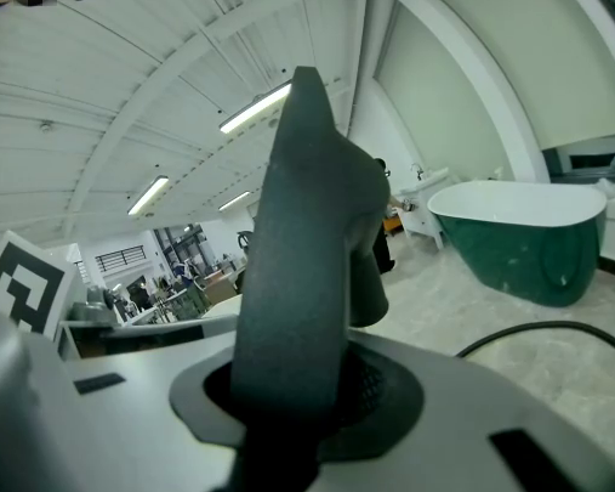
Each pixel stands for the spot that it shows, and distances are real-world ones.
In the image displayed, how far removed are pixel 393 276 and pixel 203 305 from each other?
4.407 metres

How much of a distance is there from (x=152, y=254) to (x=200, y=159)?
3876 millimetres

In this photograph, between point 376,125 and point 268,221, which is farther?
point 376,125

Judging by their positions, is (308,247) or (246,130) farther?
(246,130)

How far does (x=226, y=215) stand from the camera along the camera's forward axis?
469.0 cm

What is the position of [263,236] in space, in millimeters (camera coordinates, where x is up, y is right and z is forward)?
(3, -16, 65)

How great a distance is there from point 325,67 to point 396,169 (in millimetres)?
2018

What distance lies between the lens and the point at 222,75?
4.742 ft

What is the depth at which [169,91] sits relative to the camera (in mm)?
1258

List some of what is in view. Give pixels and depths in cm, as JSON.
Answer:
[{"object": "black nozzle", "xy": [302, 236], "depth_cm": 6.6}]

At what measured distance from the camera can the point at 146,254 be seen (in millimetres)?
4603

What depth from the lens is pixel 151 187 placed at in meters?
2.224

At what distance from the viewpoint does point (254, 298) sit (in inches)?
2.44

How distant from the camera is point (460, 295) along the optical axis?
1.098 meters

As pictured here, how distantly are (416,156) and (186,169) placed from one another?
12.651 feet

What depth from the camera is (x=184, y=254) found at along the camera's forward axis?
4738 millimetres

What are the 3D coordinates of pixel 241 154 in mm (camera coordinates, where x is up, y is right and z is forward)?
(1849, -1334, 3341)
